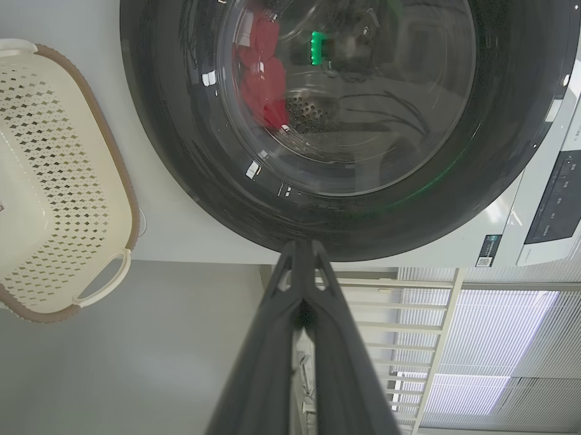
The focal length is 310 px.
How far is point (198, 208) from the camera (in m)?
0.508
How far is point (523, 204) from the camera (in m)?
0.435
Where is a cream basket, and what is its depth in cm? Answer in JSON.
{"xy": [17, 207], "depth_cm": 44.6}
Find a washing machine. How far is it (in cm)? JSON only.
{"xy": [386, 117], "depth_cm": 39.9}
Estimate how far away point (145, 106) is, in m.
0.375
